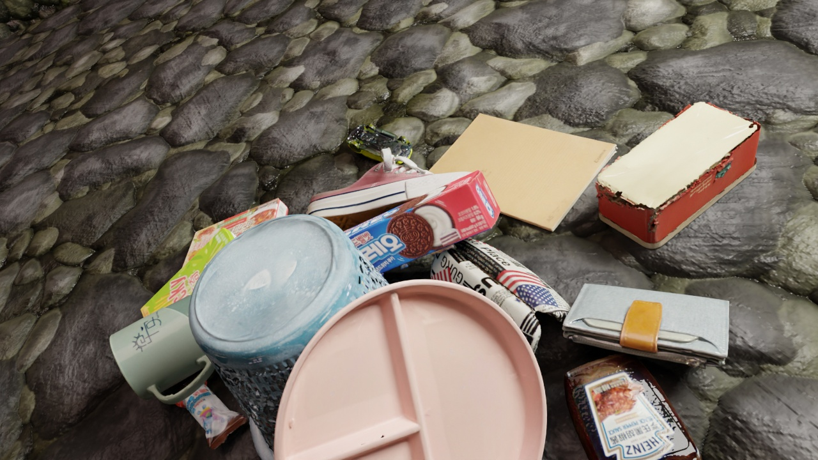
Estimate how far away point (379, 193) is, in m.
0.70
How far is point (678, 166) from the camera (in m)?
0.59
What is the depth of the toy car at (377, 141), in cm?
86.3
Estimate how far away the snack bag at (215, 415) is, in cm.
63.8
